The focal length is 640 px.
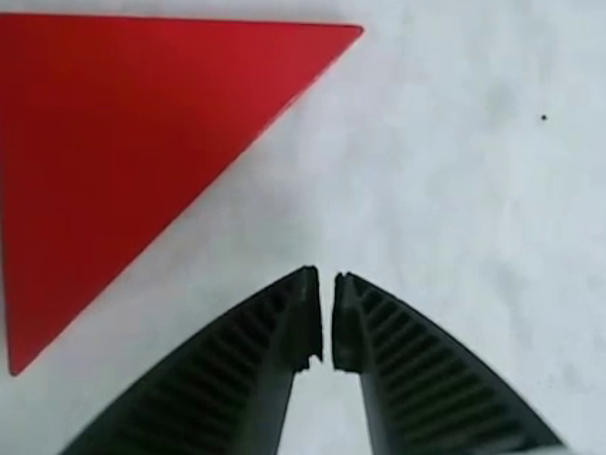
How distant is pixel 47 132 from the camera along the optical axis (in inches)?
4.90

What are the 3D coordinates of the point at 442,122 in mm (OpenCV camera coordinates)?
(31, -23, 137)

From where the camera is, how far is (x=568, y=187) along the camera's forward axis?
5.58 inches

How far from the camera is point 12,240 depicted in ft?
0.419

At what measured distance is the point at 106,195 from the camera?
128mm

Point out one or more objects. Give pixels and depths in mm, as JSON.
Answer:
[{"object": "red triangle", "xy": [103, 140], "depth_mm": 126}]

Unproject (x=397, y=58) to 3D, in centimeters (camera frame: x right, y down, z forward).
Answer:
(2.0, -3.6, 13.4)

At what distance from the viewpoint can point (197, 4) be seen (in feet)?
0.423

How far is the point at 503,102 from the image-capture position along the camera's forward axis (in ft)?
0.450

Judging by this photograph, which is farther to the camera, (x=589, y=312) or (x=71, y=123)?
(x=589, y=312)

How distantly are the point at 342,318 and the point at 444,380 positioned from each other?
27mm

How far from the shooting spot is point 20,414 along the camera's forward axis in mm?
141

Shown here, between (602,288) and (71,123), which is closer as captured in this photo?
(71,123)

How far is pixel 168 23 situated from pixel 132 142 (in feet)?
0.078

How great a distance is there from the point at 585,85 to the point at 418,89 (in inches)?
1.52

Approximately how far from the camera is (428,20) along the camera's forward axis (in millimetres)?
133

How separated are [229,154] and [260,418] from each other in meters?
0.054
